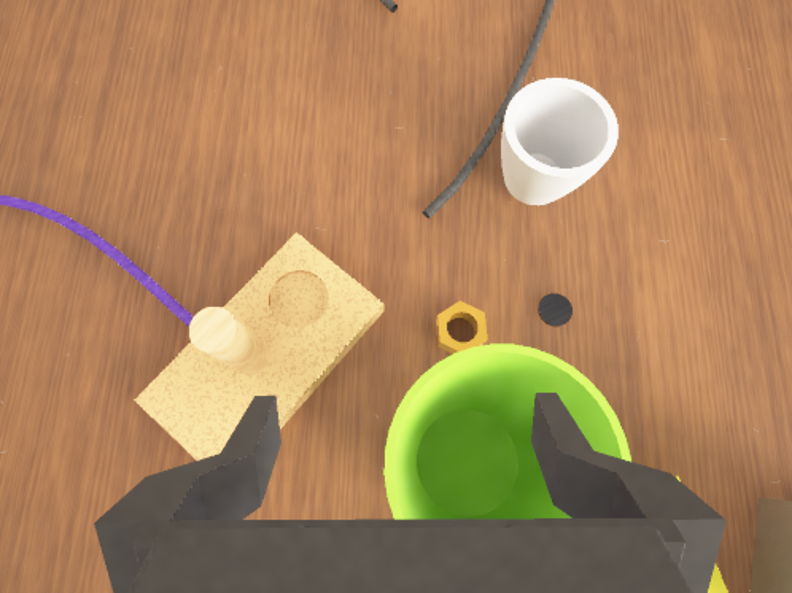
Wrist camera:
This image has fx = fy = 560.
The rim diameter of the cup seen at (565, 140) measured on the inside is 4.9 cm.
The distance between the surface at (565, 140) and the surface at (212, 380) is 23.8 cm.
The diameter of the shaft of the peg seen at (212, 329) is 1.9 cm.
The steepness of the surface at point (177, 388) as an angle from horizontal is 0°.
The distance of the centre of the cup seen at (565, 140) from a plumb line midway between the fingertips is 17.5 cm.
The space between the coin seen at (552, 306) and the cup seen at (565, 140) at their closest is 5.3 cm.
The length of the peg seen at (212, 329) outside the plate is 6.8 cm.
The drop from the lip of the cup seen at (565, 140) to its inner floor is 5.2 cm.
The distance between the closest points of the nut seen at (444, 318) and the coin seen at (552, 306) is 3.3 cm.
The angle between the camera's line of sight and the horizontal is 74°.
